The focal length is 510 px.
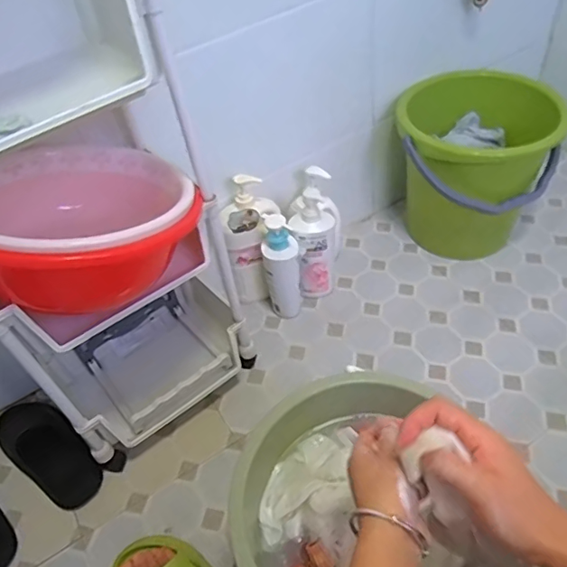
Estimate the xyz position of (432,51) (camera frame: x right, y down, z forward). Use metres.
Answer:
(0.322, -0.501, 1.097)

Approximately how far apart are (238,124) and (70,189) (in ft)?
1.516

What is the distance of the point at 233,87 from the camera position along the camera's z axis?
1.061 metres

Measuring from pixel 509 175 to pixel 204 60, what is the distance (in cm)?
64.7

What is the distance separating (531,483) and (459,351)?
67.9 cm

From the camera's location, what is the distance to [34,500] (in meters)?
0.874

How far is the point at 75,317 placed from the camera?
2.219 feet

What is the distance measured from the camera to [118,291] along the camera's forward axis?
0.721 m

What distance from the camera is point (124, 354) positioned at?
39.78 inches

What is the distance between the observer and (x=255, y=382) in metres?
1.011

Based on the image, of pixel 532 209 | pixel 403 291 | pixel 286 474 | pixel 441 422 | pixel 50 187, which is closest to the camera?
pixel 441 422

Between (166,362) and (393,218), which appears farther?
(393,218)

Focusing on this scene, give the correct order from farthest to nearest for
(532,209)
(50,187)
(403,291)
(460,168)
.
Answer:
(532,209)
(403,291)
(460,168)
(50,187)

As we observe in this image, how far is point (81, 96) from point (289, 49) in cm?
47.6

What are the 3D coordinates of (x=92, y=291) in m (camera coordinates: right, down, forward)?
(-0.261, 0.010, 0.696)

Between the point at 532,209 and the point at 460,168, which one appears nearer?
the point at 460,168

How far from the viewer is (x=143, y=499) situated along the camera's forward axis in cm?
87.9

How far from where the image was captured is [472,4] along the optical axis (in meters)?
1.051

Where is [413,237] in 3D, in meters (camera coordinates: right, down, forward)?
(0.313, -0.112, 1.231)

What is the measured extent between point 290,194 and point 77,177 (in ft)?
1.827

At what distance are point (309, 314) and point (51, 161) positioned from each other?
589mm

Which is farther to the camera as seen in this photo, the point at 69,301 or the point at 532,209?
the point at 532,209

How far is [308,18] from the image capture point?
98.6 cm
